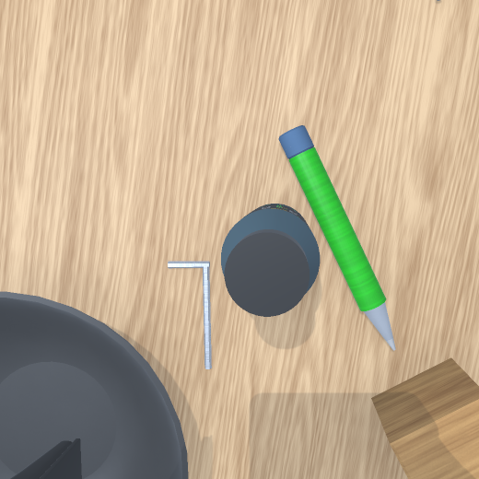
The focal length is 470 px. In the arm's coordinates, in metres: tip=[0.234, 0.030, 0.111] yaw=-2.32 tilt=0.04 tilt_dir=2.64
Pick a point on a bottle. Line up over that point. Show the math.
Bottle: pixel (270, 260)
Spot straight below the gripper: (289, 278)
Error right in the image ≈ -0.007 m
Error up in the image ≈ 0.029 m
Image right, in the arm's axes = (cos(yaw), sin(yaw)) = (cos(-2.32), sin(-2.32)) = (-0.681, -0.732)
Image up, in the arm's axes = (-sin(yaw), cos(yaw)) = (0.732, -0.681)
Move = error right · image right + error up · image up = -0.007 · (-0.681, -0.732) + 0.029 · (0.732, -0.681) = (0.026, -0.015) m
New position = tip + move = (0.234, 0.030) + (0.026, -0.015) = (0.260, 0.015) m
Length of the move = √(0.026² + (-0.015)²) = 0.030 m
Lined up before moving (within 0.02 m)? 0.030 ≥ 0.02, so no
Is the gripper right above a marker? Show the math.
Marker: pixel (336, 228)
Spot straight below the gripper: (289, 278)
Error right in the image ≈ 0.027 m
Error up in the image ≈ 0.032 m
Image right, in the arm's axes = (cos(yaw), sin(yaw)) = (cos(-2.32), sin(-2.32)) = (-0.681, -0.732)
Image up, in the arm's axes = (-sin(yaw), cos(yaw)) = (0.732, -0.681)
Move = error right · image right + error up · image up = 0.027 · (-0.681, -0.732) + 0.032 · (0.732, -0.681) = (0.005, -0.042) m
New position = tip + move = (0.234, 0.030) + (0.005, -0.042) = (0.239, -0.012) m
Length of the move = √(0.005² + (-0.042)²) = 0.042 m
Lined up (within 0.02 m)? 0.042 ≥ 0.02, so no
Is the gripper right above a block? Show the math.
Block: pixel (444, 426)
Spot straight below the gripper: (289, 278)
Error right in the image ≈ 0.075 m
Error up in the image ≈ -0.065 m
Image right, in the arm's axes = (cos(yaw), sin(yaw)) = (cos(-2.32), sin(-2.32)) = (-0.681, -0.732)
Image up, in the arm's axes = (-sin(yaw), cos(yaw)) = (0.732, -0.681)
Move = error right · image right + error up · image up = 0.075 · (-0.681, -0.732) + (-0.065) · (0.732, -0.681) = (-0.099, -0.011) m
New position = tip + move = (0.234, 0.030) + (-0.099, -0.011) = (0.135, 0.019) m
Length of the move = √((-0.099)² + (-0.011)²) = 0.100 m
Lined up (within 0.02 m)? 0.100 ≥ 0.02, so no
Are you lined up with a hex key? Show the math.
Hex key: pixel (206, 302)
Spot straight below the gripper: (289, 278)
Error right in the image ≈ -0.049 m
Error up in the image ≈ -0.013 m
Image right, in the arm's axes = (cos(yaw), sin(yaw)) = (cos(-2.32), sin(-2.32)) = (-0.681, -0.732)
Image up, in the arm's axes = (-sin(yaw), cos(yaw)) = (0.732, -0.681)
Move = error right · image right + error up · image up = -0.049 · (-0.681, -0.732) + (-0.013) · (0.732, -0.681) = (0.024, 0.045) m
New position = tip + move = (0.234, 0.030) + (0.024, 0.045) = (0.258, 0.075) m
Length of the move = √(0.024² + 0.045²) = 0.051 m
Lined up (within 0.02 m)? 0.051 ≥ 0.02, so no
